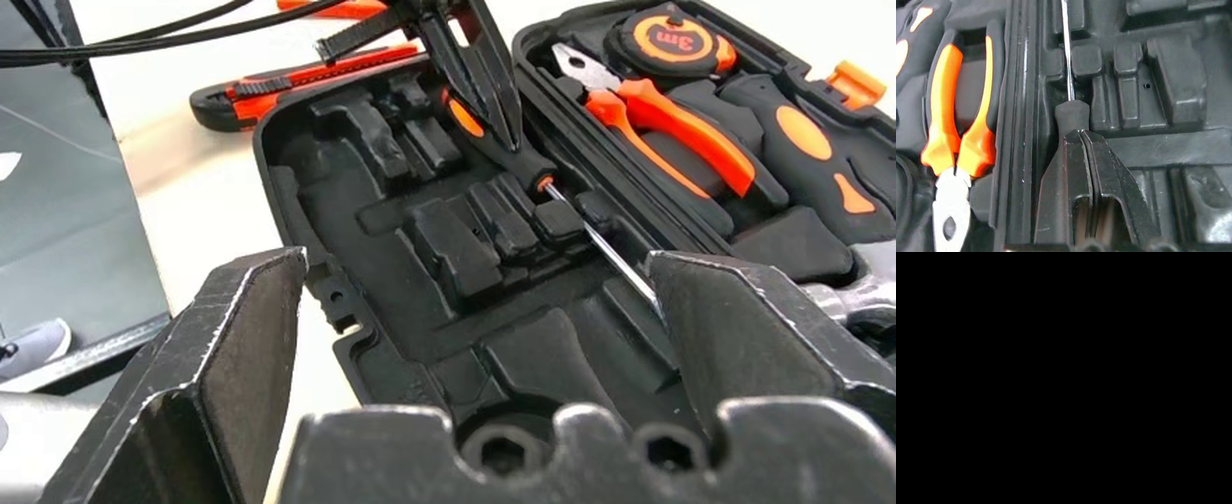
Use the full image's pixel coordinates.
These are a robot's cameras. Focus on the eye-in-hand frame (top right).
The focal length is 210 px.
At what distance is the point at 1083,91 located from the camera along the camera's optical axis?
12.3 centimetres

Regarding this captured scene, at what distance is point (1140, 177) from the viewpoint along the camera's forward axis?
0.340ft

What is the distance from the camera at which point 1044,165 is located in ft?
0.35

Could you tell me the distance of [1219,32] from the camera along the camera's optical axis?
0.12 metres

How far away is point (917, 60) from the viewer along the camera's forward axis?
0.14 m

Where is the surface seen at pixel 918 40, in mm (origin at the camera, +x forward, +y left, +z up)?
(147, 104, 62)

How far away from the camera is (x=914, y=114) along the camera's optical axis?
0.421ft

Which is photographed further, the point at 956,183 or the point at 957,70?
the point at 957,70

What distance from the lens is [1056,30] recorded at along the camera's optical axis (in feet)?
0.45

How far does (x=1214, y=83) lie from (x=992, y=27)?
0.456 ft

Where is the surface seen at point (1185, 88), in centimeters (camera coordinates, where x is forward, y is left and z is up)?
(10.1, -6.0, 1.9)

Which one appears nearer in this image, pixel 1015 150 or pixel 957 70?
pixel 1015 150

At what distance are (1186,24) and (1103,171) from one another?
0.12 m

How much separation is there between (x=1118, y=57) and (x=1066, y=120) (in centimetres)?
4.5

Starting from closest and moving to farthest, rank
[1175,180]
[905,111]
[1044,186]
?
[1044,186]
[1175,180]
[905,111]

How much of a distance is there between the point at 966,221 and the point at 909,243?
0.109 feet

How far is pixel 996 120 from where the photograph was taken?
4.59 inches

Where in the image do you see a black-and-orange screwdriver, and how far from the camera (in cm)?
[1072,113], 10.9 cm
